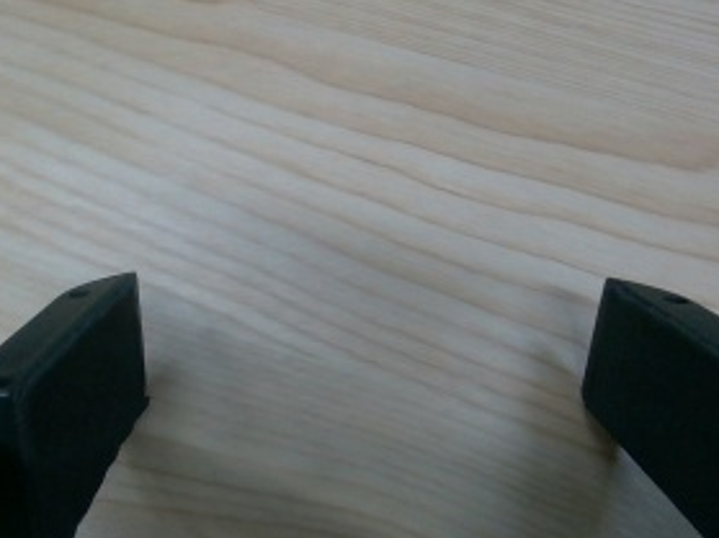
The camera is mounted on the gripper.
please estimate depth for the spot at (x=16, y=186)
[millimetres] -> Approximately 119 millimetres.
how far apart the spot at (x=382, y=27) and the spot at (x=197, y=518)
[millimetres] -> Approximately 127 millimetres.
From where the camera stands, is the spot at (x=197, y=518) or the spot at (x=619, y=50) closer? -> The spot at (x=197, y=518).
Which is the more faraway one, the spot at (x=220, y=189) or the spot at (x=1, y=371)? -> The spot at (x=220, y=189).
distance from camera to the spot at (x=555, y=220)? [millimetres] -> Approximately 124 millimetres.
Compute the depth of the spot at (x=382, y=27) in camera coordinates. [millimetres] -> Approximately 151 millimetres.
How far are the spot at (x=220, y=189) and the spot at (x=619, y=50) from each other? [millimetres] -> Approximately 109 millimetres.
